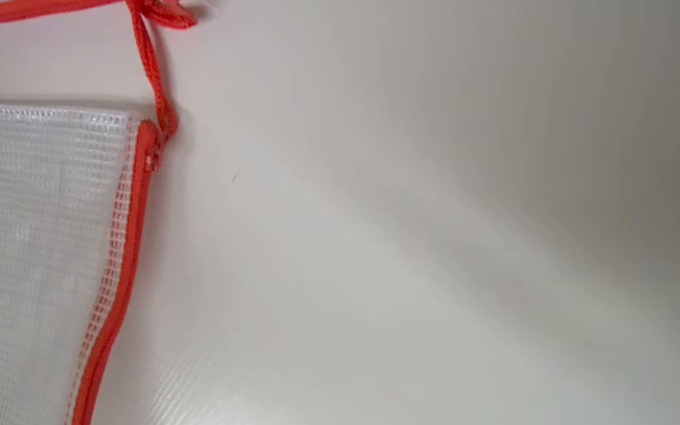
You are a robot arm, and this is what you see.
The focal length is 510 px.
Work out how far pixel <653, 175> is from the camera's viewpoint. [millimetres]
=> around 172 millimetres
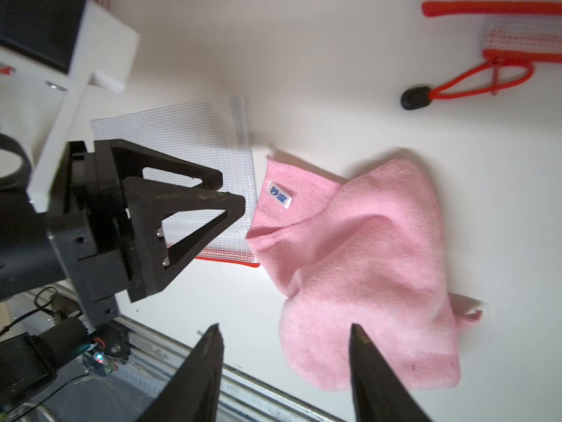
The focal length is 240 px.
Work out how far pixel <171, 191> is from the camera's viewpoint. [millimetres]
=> around 128 millimetres
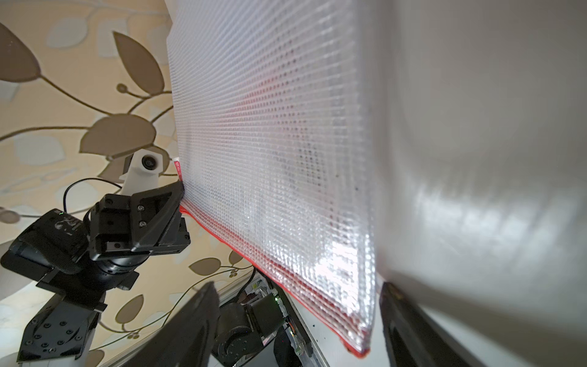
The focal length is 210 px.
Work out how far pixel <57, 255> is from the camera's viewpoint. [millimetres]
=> around 238 millimetres
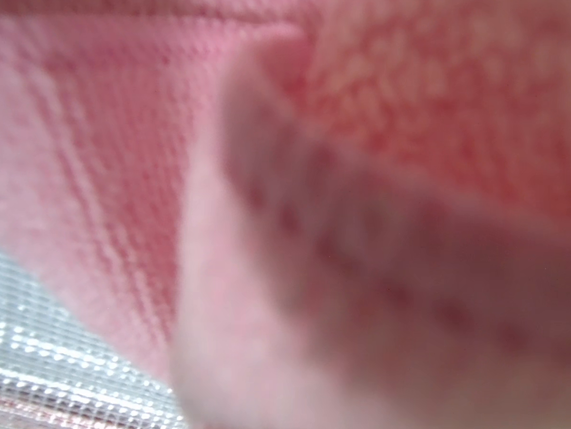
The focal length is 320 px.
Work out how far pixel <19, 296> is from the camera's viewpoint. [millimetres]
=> around 90 millimetres
